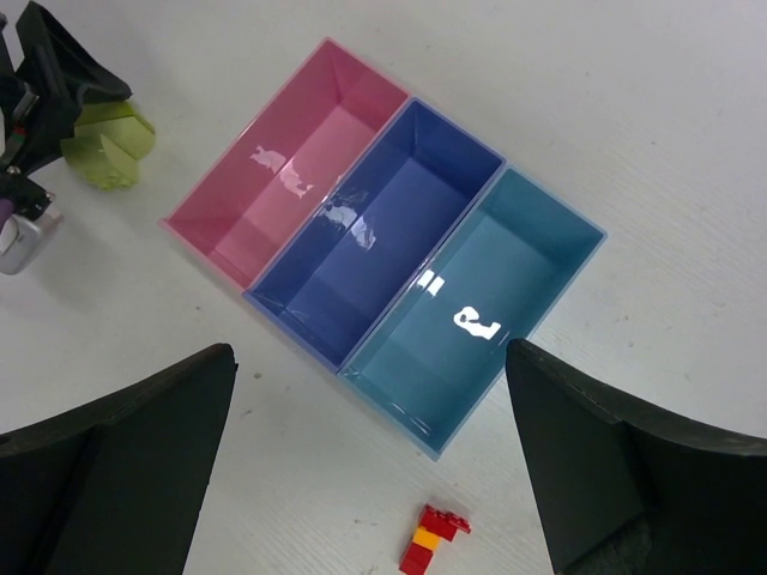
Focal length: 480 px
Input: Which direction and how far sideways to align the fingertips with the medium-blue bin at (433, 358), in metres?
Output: Right: 0.039 metres
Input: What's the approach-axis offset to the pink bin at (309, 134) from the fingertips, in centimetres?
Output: 25.3 centimetres
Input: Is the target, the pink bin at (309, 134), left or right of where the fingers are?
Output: Left
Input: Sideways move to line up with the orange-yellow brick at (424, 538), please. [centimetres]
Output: Right: 3.1 centimetres
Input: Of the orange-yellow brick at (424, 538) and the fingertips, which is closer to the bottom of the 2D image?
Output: The orange-yellow brick at (424, 538)
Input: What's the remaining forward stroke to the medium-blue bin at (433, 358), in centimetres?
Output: 9.9 centimetres
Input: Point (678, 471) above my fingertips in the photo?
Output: No
